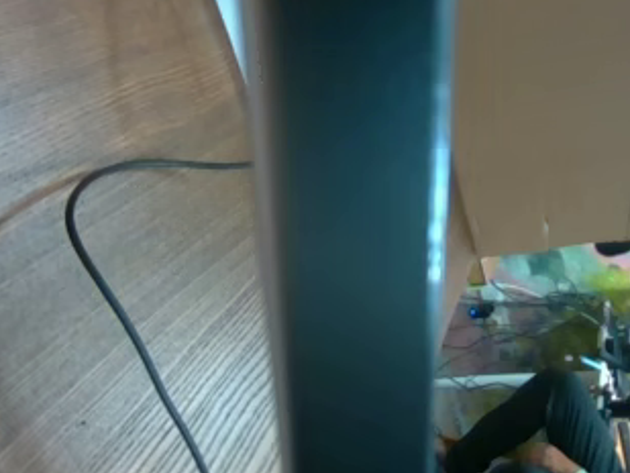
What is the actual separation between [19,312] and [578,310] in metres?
2.40

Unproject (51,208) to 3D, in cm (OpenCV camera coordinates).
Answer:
(-13.1, -1.4, 34.8)

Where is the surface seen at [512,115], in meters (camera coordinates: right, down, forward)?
(0.258, -0.158, 0.844)

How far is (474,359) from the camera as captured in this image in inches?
97.10

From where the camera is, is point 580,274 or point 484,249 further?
point 580,274

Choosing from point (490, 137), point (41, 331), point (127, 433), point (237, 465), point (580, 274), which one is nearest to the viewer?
point (41, 331)

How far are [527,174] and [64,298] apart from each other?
2.246 ft

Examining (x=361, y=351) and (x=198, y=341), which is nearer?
(x=361, y=351)

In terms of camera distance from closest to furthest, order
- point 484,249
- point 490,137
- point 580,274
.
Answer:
point 490,137, point 484,249, point 580,274

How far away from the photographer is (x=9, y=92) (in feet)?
1.10

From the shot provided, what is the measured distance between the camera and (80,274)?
0.36 metres

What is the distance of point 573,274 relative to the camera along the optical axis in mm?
2438

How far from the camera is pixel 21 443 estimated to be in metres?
0.32

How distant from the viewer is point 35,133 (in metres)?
0.34

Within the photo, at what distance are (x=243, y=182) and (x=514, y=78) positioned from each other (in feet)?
1.56

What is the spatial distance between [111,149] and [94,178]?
0.02 m

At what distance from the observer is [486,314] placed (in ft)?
8.57

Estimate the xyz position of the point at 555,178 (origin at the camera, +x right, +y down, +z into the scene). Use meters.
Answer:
(0.324, -0.078, 0.864)

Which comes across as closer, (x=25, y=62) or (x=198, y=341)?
(x=25, y=62)

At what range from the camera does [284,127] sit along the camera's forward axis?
0.144ft

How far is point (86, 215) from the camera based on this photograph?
0.37 m

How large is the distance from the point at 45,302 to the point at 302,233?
32.2 cm

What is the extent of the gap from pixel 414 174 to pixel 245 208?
0.45 m
